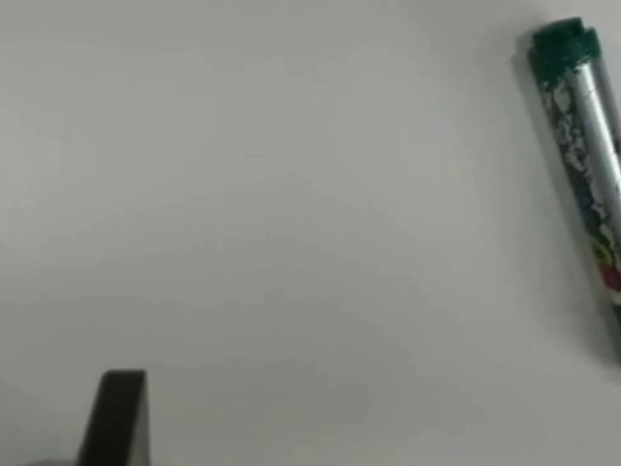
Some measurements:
Q1. Which one's further back, the spot at (135, 461) or the spot at (67, 414)?
A1. The more distant is the spot at (67, 414).

Q2. Estimate the camera's range to the spot at (533, 222). (in centimetres) A rough figure will do.
A2. The spot at (533, 222) sits about 30 centimeters away.

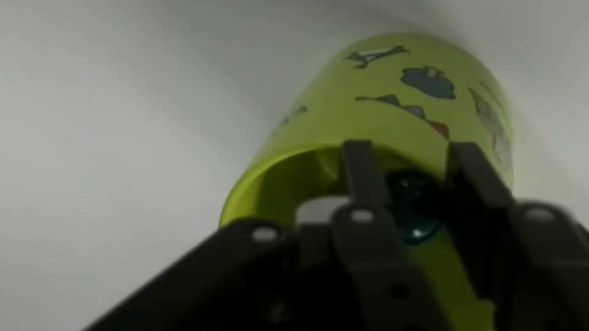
Q3. Which one's further back, the spot at (310, 251) or the spot at (171, 22)?
A3. The more distant is the spot at (171, 22).

Q4. Estimate the camera's range to the spot at (184, 281). (in centimetres) A rough figure will do.
A4. The spot at (184, 281) sits about 11 centimeters away.

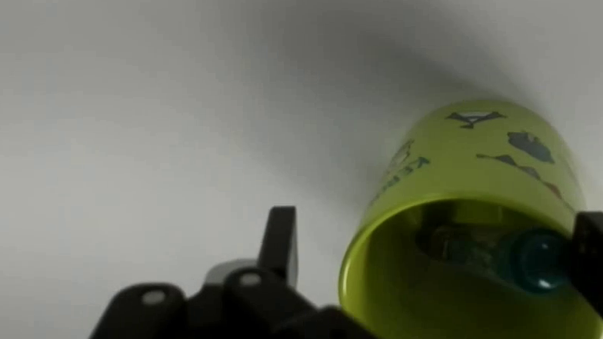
Q5. Which one's further back, the green marker located at (534, 260) or the spot at (41, 29)?
A5. The more distant is the spot at (41, 29).

Q6. Estimate the camera's range to the spot at (429, 136). (in centimetres) A rough figure will do.
A6. The spot at (429, 136) sits about 22 centimeters away.

